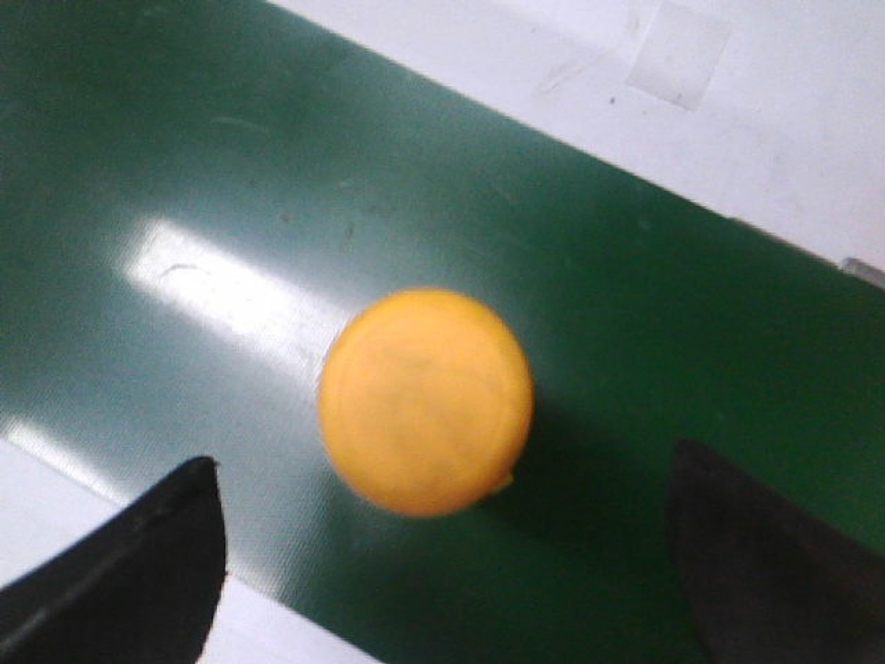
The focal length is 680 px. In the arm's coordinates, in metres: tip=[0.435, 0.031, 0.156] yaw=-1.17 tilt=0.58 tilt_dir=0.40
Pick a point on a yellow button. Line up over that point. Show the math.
Yellow button: at (425, 383)
Spot straight below the gripper: (455, 503)
Error right in the picture ~ -0.005 m
Error up in the picture ~ 0.019 m
Picture right, in the arm's axes = (cos(yaw), sin(yaw)) = (cos(-1.17), sin(-1.17)) = (0.390, -0.921)
Picture up, in the arm's axes = (-sin(yaw), cos(yaw)) = (0.921, 0.390)
Move = error right * picture right + error up * picture up = -0.005 * (0.390, -0.921) + 0.019 * (0.921, 0.390) = (0.016, 0.012) m
Target = tip + move = (0.435, 0.031) + (0.016, 0.012) = (0.451, 0.043) m
Distance to move = sqrt(0.016**2 + 0.012**2) = 0.02000 m
Lined up before moving (within 0.02 m)? 0.02000 >= 0.02, so no
